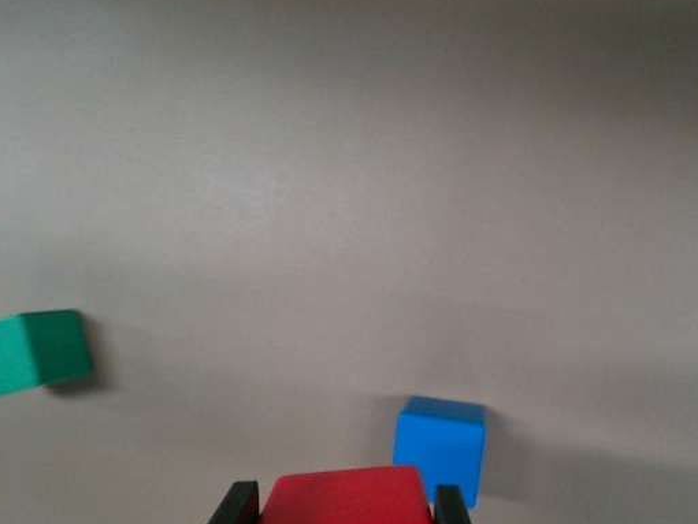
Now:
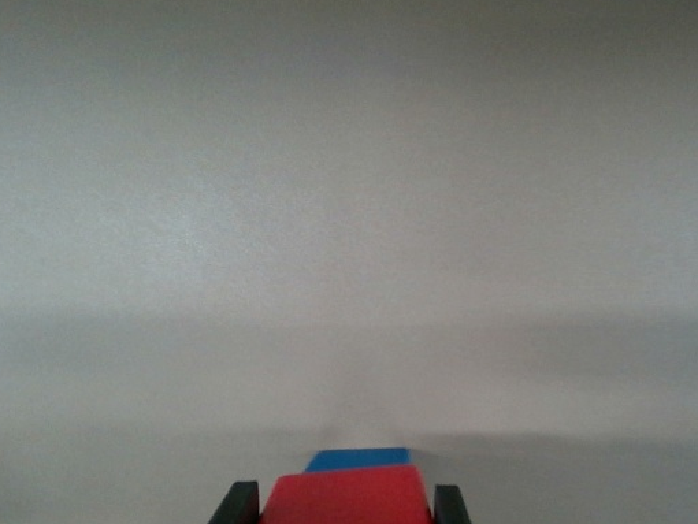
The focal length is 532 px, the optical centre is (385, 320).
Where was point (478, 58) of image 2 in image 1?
[599, 102]
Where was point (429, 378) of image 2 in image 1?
[511, 352]
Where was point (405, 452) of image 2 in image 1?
[481, 407]
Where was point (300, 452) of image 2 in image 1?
[396, 393]
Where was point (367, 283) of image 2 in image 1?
[475, 268]
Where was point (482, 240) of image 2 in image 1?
[575, 248]
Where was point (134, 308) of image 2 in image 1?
[284, 257]
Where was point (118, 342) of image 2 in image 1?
[265, 281]
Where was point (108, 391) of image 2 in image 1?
[251, 319]
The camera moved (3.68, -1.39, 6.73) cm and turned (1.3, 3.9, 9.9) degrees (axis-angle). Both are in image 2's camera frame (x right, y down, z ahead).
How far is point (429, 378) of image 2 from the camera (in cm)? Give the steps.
Same point in image 1: (511, 352)
Lens distortion: small
Without the rotation = (511, 352) rotated by (-1.3, -3.9, -9.9) degrees = (478, 345)
Disparity in x = 478 - 429 = 49 px
Pixels from centre = 478 - 385 = 93 px
Depth = (focal length × move right - pixels from centre × move ahead) / disparity = (532 × 3.68 - 93 × 6.73) / 49 = (1957.76 - 625.89) / 49 = 1331.87 / 49 = 27.2 cm
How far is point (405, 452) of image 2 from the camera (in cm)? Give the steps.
Same point in image 1: (481, 407)
Lens distortion: small
Without the rotation = (481, 407) rotated by (-1.3, -3.9, -9.9) degrees = (459, 404)
Disparity in x = 459 - 405 = 54 px
Pixels from centre = 459 - 385 = 74 px
Depth = (focal length × move right - pixels from centre × move ahead) / disparity = (532 × 3.68 - 74 × 6.73) / 54 = (1957.76 - 498.02) / 54 = 1459.74 / 54 = 27.0 cm
